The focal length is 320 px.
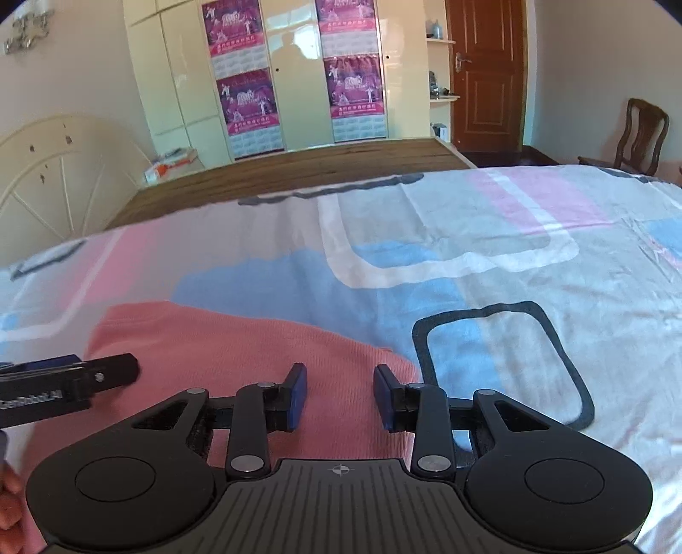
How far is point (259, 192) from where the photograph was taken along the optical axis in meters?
1.29

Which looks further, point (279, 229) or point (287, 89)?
point (287, 89)

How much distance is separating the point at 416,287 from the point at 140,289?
0.904ft

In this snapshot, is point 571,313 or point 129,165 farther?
point 129,165

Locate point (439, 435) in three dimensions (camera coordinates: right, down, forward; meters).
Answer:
(0.023, 0.033, 0.067)

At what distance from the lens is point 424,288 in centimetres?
23.6

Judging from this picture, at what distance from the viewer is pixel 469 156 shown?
2.51 m

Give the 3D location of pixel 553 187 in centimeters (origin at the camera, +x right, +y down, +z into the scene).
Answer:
(28.1, -14.4, 33.3)

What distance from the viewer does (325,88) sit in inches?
72.01

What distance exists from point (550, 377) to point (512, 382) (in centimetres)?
2.9

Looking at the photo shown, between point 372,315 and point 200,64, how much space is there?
231.9cm

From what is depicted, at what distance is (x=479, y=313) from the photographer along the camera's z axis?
0.21 meters

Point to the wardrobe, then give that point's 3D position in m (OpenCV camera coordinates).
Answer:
(294, 77), at (-0.317, -1.477, 1.752)

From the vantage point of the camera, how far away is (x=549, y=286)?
8.59 inches

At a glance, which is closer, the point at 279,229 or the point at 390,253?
the point at 390,253

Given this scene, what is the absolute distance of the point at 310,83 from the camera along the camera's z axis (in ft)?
5.88

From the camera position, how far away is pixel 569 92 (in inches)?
66.91

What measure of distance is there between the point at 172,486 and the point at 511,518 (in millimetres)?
60
